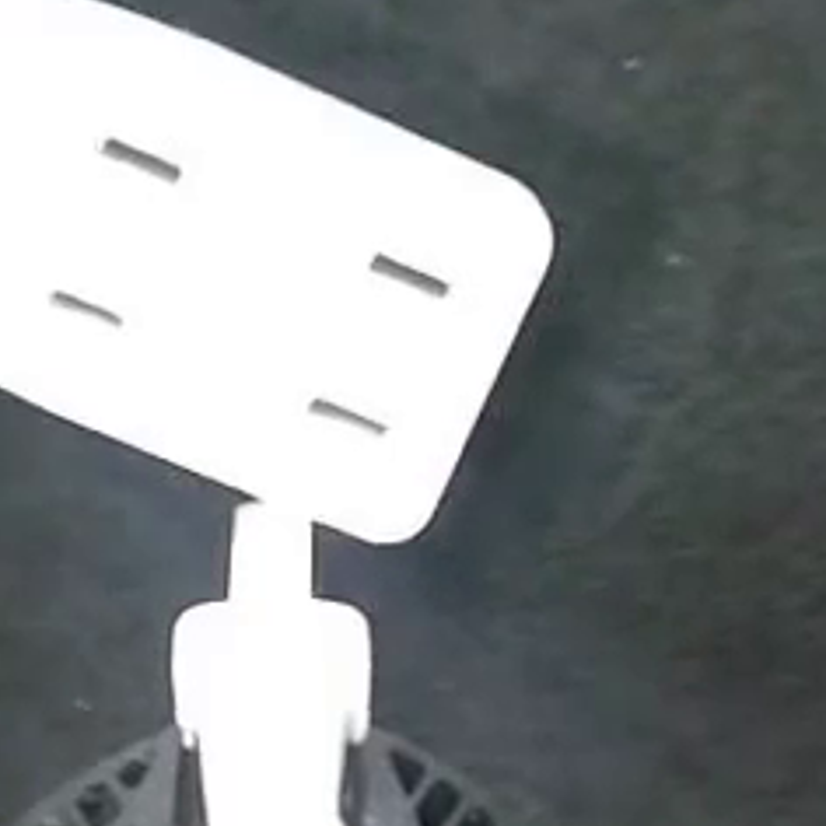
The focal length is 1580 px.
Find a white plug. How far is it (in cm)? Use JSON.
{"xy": [124, 222], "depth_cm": 12.1}
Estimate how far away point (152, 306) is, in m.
0.123
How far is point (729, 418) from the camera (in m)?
0.143
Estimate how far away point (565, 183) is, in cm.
13.5
